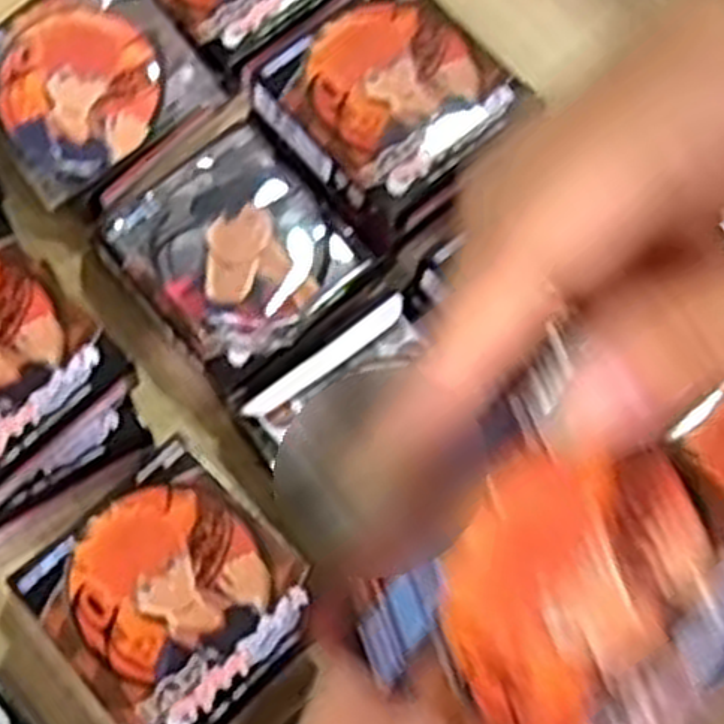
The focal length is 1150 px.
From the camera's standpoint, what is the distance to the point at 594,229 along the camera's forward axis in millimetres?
184

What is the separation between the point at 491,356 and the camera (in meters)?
0.19

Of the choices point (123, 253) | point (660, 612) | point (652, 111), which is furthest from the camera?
point (123, 253)

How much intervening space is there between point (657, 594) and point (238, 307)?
7.27 inches

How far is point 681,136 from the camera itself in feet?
0.58

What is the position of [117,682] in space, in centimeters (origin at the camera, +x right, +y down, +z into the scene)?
(-6.6, 8.7, 30.6)

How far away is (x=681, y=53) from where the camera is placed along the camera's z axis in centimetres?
17.7

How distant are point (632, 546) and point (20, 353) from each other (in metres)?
0.20

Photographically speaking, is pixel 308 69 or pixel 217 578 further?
pixel 308 69

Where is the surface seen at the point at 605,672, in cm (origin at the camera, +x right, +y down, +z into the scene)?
(4.2, 5.4, 20.1)

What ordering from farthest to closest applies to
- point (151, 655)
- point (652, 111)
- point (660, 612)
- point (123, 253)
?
point (123, 253), point (151, 655), point (660, 612), point (652, 111)

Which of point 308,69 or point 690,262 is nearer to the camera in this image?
point 690,262

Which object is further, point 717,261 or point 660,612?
point 660,612

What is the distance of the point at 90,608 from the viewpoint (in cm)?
31.0

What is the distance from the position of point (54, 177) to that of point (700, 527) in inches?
9.81

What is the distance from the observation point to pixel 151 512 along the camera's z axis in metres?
0.32

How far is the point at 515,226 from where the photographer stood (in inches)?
7.44

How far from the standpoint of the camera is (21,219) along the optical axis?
1.295ft

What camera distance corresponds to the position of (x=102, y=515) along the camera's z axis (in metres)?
0.32

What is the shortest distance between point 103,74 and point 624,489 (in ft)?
0.82

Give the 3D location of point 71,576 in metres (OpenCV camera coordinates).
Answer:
(-0.081, 0.060, 0.313)

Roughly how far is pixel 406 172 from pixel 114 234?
0.311 ft

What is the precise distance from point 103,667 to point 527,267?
0.18 metres
